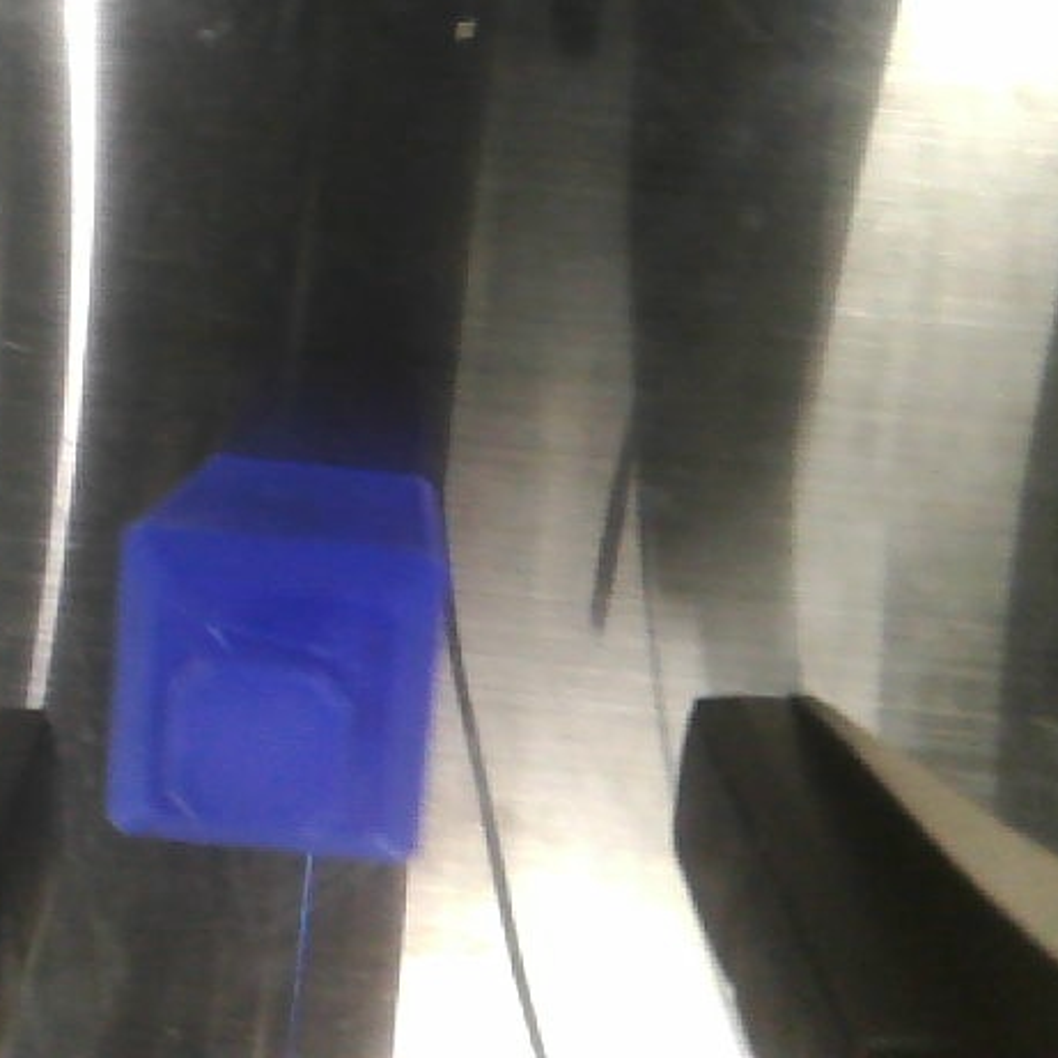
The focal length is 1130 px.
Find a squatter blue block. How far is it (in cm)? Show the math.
Location: (285, 581)
Opposite edges: (117, 639), (432, 670)
Size in pixels = sqrt((432 - 117)^2 + (670 - 639)^2) = 317 px
True size: about 4.1 cm
Distance = focal length * true size / size in pixels = 1130 * 4.1 / 317 = 14.6 cm
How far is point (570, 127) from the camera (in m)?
0.212
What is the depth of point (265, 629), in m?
0.146
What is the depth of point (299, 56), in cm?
21.3
